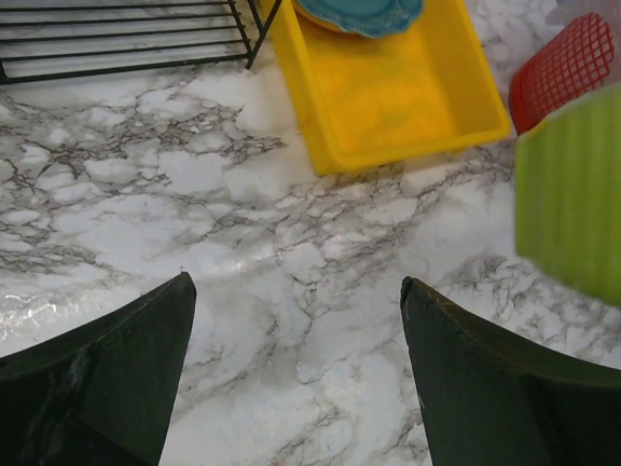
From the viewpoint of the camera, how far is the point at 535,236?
0.19 metres

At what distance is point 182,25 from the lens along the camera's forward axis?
410mm

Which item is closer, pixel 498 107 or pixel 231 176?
pixel 231 176

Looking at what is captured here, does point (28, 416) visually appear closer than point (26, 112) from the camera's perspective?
Yes

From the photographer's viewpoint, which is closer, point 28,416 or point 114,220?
point 28,416

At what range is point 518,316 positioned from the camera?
0.51 m

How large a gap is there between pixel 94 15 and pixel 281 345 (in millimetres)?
342

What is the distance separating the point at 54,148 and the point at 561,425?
15.24 inches

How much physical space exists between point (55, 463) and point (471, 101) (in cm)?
53.7

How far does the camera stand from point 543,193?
18.6cm

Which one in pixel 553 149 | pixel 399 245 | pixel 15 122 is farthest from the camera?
pixel 399 245

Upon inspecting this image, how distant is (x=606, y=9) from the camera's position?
1.465 ft

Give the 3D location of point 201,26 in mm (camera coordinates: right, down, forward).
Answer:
(-109, -205, 418)

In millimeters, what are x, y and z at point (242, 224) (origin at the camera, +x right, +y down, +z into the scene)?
(-63, -7, 392)

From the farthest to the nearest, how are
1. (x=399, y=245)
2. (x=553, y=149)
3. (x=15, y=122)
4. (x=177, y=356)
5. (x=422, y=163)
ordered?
(x=422, y=163)
(x=399, y=245)
(x=15, y=122)
(x=553, y=149)
(x=177, y=356)

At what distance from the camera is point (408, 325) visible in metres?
0.14

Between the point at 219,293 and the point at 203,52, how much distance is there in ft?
0.77

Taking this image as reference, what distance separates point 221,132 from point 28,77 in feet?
0.52

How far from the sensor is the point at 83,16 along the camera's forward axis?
14.67 inches

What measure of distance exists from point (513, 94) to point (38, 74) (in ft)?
1.85

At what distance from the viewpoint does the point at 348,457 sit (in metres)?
0.39

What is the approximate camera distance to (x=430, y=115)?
20.47 inches

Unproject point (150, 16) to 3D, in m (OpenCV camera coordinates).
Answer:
(-0.152, -0.205, 0.399)
